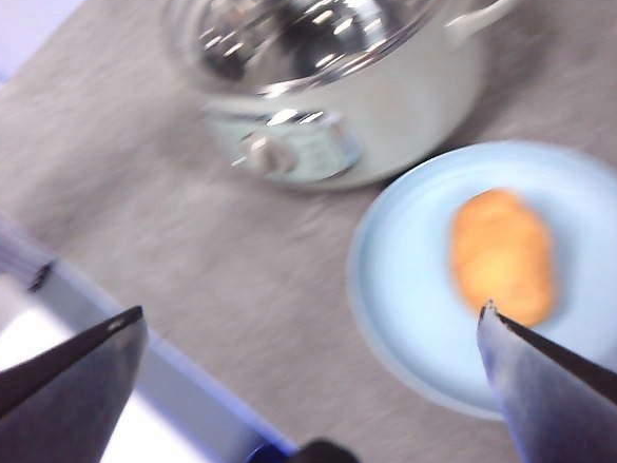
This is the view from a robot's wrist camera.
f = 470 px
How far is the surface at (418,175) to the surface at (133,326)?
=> ~29.3 centimeters
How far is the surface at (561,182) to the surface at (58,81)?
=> ~65.2 centimeters
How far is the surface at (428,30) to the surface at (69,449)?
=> ~29.1 centimeters
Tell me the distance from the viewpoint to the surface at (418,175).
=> ~37.2 centimeters
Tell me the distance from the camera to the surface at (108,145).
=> ~56.3 centimeters
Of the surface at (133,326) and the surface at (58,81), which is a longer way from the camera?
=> the surface at (58,81)
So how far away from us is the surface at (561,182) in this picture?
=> ~34.3 centimeters
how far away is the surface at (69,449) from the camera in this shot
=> ~9.6 centimeters
